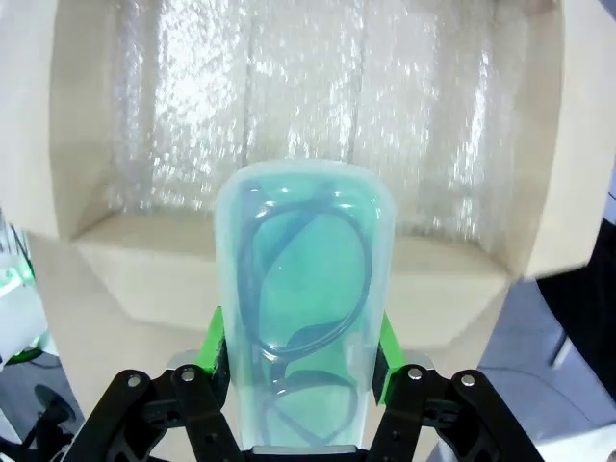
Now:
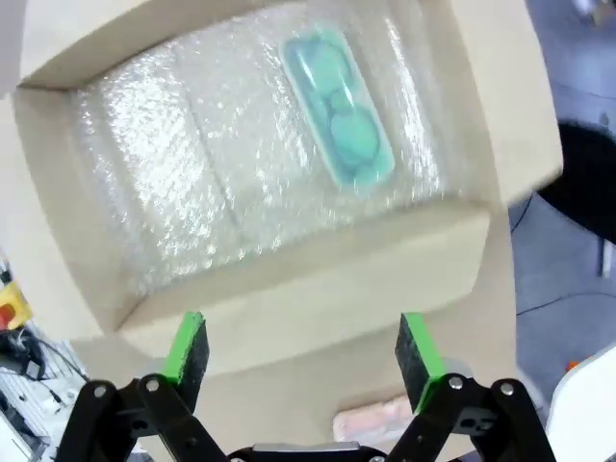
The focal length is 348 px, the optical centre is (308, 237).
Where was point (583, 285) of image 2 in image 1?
[532, 365]
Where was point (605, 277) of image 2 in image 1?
[554, 369]
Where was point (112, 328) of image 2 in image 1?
[70, 234]
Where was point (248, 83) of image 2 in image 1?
[322, 34]
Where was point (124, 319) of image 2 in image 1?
[86, 228]
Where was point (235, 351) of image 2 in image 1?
[189, 306]
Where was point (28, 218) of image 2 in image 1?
[28, 82]
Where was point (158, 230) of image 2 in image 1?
[160, 147]
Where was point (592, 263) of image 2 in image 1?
[548, 350]
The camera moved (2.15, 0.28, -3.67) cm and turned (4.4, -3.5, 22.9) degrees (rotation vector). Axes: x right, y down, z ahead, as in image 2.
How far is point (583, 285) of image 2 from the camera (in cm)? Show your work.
Match in image 1: (532, 365)
Lens distortion: too large to triangulate
Depth ≈ 137.9 cm
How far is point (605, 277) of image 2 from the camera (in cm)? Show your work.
Match in image 1: (554, 369)
Lens distortion: too large to triangulate
Depth ≈ 138.2 cm
